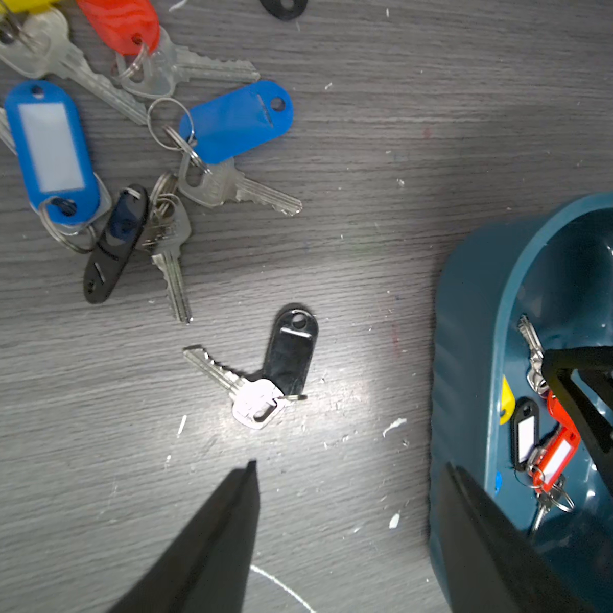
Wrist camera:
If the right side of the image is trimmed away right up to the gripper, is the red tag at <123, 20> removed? No
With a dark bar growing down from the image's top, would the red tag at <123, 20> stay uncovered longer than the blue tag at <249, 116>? No
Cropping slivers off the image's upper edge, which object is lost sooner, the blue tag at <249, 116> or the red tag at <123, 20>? The red tag
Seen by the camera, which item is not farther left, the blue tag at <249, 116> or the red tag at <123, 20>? The blue tag
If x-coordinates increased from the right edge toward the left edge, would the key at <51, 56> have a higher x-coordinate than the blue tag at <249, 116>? Yes
